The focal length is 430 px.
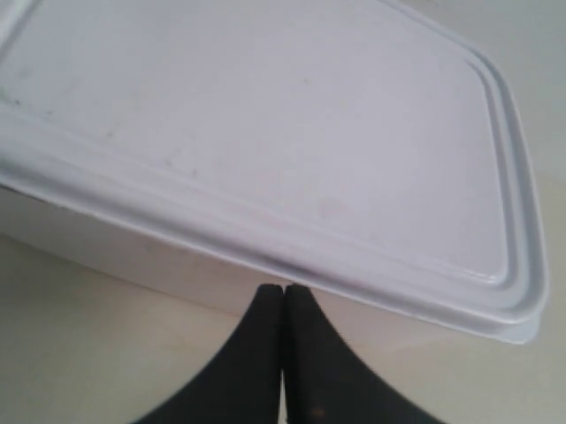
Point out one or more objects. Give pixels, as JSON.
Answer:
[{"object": "white container", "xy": [266, 132]}]

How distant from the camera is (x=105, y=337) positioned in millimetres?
140

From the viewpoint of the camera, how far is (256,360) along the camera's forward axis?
0.08 m

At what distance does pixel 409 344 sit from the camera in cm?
17.6

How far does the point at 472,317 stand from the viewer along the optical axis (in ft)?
0.41

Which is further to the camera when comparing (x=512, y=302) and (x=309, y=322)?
(x=512, y=302)

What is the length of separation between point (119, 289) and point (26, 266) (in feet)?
0.10

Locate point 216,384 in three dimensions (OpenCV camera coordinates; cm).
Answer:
(-1.1, 3.0, 7.0)

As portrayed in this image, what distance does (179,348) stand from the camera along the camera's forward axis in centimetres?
14.6

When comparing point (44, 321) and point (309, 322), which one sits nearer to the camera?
point (309, 322)

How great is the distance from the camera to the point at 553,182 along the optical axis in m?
0.27

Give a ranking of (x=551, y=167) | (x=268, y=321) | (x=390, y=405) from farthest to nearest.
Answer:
(x=551, y=167) → (x=268, y=321) → (x=390, y=405)

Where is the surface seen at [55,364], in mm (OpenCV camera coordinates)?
(-68, 50, 131)

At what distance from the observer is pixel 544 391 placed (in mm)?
193

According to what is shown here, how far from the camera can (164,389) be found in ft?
0.46

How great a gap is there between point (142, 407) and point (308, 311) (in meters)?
0.07

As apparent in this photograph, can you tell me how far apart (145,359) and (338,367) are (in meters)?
0.09

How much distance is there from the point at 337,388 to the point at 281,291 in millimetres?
41
